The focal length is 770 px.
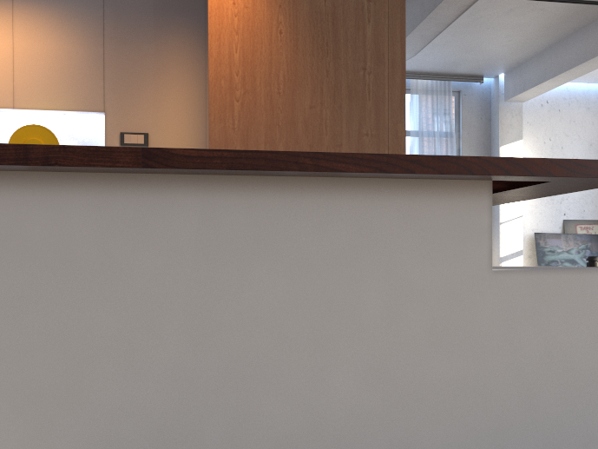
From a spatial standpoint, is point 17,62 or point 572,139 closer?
point 17,62

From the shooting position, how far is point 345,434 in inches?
80.0

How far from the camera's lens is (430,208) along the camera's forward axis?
6.87 feet

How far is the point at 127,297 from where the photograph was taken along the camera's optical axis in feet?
6.46

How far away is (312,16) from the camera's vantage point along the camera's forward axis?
4220 millimetres

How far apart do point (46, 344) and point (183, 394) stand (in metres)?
0.36

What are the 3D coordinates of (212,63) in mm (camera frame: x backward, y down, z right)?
(-4134, -839, -451)

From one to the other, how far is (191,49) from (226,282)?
296 cm

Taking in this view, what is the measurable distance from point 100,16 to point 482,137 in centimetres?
1056

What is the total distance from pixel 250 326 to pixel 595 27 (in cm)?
1003

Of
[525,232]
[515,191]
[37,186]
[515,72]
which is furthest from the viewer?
[525,232]

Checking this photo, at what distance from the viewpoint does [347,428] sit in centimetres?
203

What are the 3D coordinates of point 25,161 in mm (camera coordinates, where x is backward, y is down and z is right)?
(-1832, -143, -624)

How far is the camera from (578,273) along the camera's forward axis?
2.15m

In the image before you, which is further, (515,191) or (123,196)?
(515,191)

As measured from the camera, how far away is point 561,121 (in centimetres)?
1439

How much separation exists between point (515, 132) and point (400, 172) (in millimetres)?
12530

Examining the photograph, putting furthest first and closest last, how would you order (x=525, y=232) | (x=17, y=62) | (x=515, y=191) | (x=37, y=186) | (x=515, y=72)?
(x=525, y=232)
(x=515, y=72)
(x=17, y=62)
(x=515, y=191)
(x=37, y=186)

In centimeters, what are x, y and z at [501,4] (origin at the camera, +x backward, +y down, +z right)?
(-998, -286, 263)

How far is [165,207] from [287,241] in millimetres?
324

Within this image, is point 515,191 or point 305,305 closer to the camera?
point 305,305

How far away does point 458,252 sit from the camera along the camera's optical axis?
2.10m

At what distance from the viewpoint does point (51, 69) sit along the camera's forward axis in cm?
456
